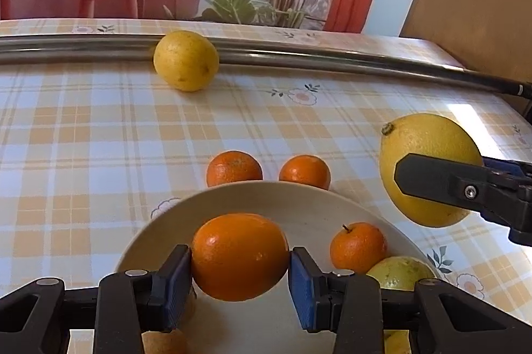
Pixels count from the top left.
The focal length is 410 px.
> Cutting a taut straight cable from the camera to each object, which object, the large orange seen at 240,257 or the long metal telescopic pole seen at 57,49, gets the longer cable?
the long metal telescopic pole
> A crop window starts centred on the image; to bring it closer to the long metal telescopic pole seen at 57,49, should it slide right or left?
left
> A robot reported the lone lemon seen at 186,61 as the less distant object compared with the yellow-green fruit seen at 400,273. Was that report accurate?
no
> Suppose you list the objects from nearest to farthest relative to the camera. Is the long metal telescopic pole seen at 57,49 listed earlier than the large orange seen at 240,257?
no
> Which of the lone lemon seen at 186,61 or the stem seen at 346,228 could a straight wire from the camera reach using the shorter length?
the stem
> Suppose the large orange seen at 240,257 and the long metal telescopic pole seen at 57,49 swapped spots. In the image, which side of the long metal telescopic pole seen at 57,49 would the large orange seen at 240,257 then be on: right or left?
left
